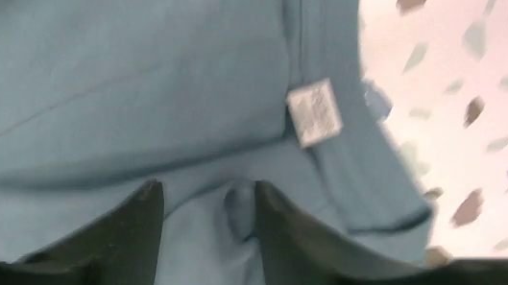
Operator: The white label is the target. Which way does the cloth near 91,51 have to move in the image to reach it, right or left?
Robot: right
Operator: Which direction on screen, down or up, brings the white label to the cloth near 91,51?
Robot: up
